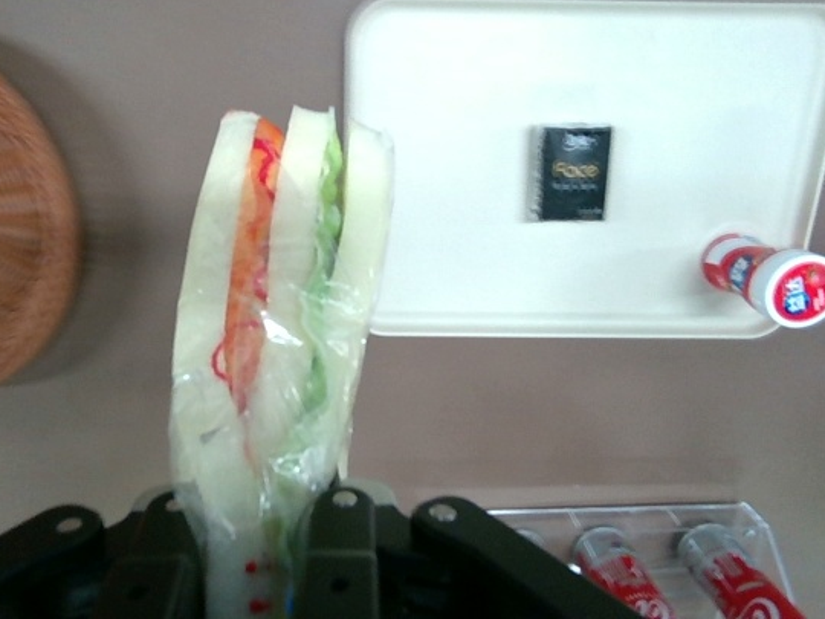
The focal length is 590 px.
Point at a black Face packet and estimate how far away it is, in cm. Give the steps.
Location: (572, 159)
Opposite edges: (570, 219), (573, 125)
Size in the image = sqrt((573 - 570)^2 + (219 - 125)^2) = 94 px
Actual size ≈ 7.1 cm
Distance from the camera = focal length * actual size / size in the image = 590 * 7.1 / 94 = 44.6 cm
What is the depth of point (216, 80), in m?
0.456
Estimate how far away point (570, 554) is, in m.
0.567
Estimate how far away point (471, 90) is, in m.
0.456
